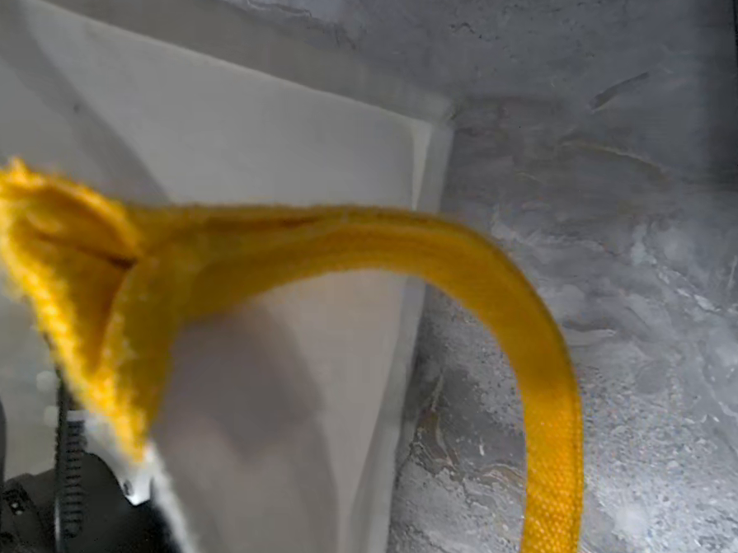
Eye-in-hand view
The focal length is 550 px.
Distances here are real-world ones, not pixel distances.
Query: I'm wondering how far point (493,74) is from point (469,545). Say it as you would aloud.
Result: twenty-three centimetres
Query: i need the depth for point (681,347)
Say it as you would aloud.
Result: twenty-five centimetres
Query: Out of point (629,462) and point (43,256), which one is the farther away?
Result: point (629,462)
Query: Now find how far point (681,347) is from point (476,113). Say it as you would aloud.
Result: fifteen centimetres
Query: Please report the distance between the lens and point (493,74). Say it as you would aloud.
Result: thirty-one centimetres
